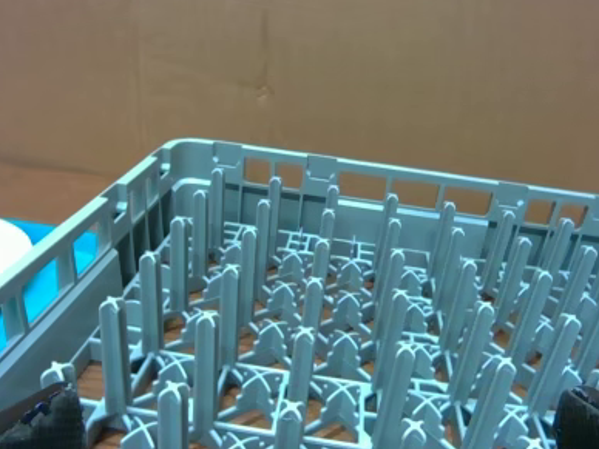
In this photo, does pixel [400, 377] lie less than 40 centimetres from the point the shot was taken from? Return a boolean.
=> true
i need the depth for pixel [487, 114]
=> 55.0 centimetres or so.
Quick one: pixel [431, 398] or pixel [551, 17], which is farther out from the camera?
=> Probably pixel [551, 17].
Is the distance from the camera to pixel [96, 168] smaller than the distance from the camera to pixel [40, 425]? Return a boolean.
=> false
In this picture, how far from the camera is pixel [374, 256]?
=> Looks like 48.7 centimetres.
